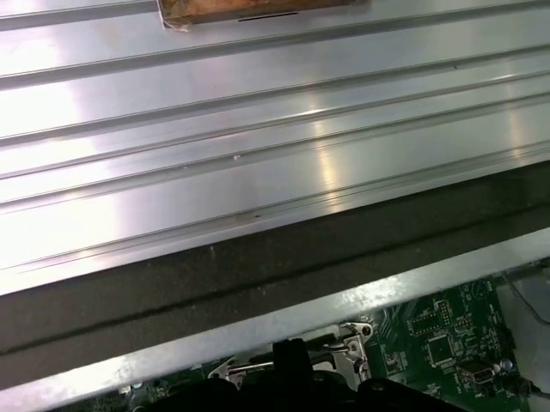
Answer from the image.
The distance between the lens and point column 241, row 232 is 0.235m.
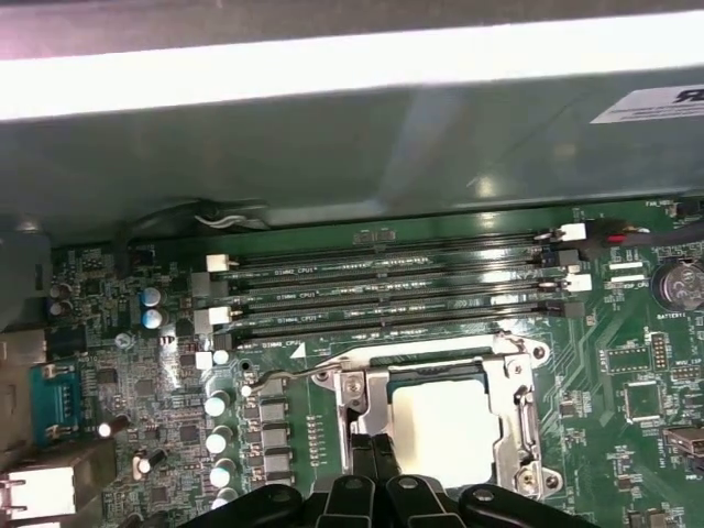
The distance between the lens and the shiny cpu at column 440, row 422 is 0.177m.
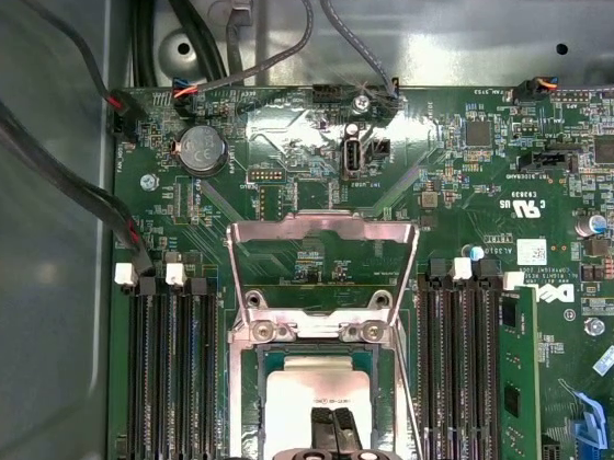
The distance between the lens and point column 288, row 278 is 0.189m.
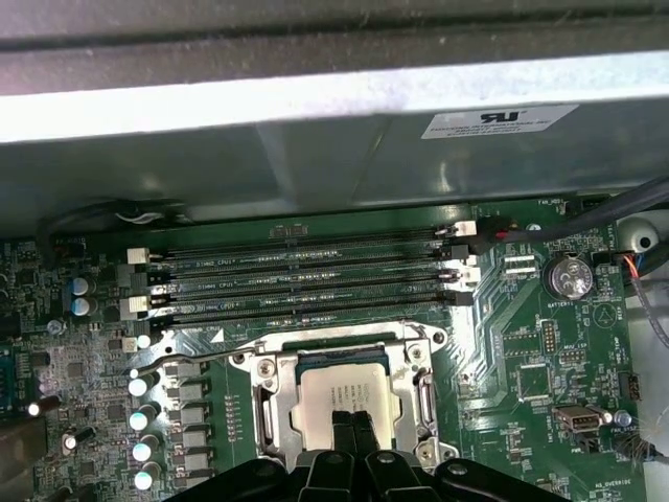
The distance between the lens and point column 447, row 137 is 0.100m.
